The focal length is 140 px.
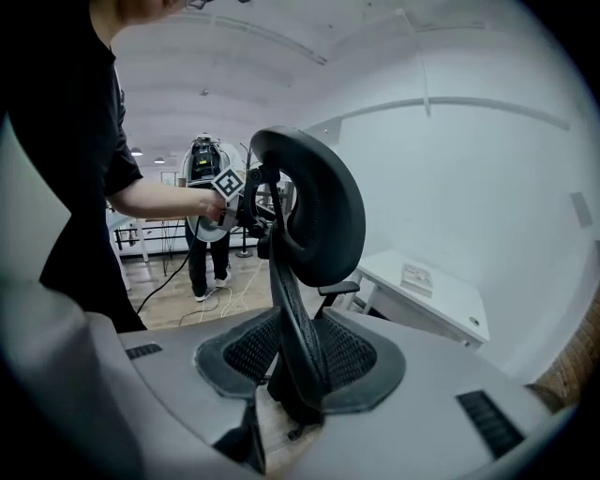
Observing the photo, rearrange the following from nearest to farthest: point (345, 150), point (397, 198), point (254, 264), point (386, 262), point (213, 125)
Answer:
point (386, 262) → point (397, 198) → point (345, 150) → point (254, 264) → point (213, 125)

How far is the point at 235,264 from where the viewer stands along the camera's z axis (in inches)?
79.84

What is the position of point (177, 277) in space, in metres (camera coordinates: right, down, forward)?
(-1.583, 0.504, 1.439)

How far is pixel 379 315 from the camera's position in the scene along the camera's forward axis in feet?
4.209

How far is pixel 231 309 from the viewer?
1234 millimetres

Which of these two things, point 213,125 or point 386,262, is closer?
point 386,262

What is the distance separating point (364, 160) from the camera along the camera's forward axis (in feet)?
4.252

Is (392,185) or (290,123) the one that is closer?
(392,185)

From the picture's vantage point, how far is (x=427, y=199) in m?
0.882

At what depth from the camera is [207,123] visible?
10.117 feet

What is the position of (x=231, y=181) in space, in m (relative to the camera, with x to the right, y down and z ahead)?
(-0.168, -0.133, 0.305)

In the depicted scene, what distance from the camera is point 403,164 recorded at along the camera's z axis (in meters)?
0.987

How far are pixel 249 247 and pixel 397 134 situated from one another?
2.792 meters

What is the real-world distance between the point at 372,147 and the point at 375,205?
0.591 meters

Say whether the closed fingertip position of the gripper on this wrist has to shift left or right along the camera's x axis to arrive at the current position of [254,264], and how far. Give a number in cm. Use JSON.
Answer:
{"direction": "left", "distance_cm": 73.1}

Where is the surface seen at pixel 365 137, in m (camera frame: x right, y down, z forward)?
(0.656, -1.044, 1.234)

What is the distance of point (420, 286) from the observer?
56.0 centimetres

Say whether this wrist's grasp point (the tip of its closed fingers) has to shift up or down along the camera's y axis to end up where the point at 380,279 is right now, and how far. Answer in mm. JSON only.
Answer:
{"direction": "down", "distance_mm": 170}

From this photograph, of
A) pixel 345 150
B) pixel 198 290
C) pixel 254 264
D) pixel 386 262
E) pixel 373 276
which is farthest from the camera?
pixel 254 264

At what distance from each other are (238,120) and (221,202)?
5.095m

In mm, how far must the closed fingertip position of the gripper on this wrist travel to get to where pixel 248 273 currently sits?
1971

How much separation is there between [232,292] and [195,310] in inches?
17.58

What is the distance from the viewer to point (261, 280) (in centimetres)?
177.0

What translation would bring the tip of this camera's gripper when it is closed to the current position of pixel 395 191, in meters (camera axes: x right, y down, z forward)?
(0.825, -0.456, 0.986)

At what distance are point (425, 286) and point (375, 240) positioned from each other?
77.7 centimetres

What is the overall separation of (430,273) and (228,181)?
4.006ft
